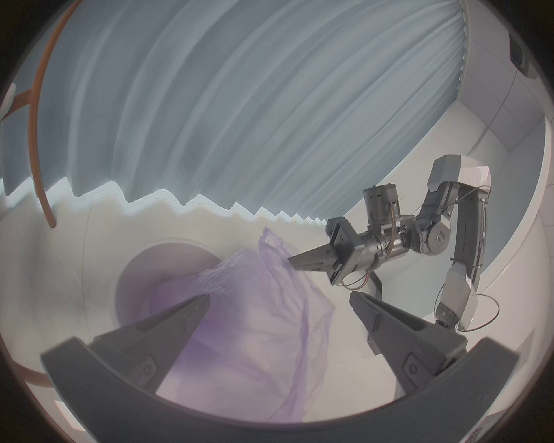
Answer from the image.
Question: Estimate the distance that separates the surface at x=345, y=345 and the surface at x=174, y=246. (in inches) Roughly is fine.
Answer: Around 37 in.

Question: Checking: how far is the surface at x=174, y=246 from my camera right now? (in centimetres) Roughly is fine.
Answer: Estimated at 24 cm.

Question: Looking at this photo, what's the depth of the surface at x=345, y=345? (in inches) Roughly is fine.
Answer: It's about 25 in away.

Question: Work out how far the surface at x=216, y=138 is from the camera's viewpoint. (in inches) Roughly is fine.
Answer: 17 in from the camera.

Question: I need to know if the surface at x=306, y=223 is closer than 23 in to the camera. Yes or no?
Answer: No

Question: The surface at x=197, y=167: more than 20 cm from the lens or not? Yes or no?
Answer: Yes

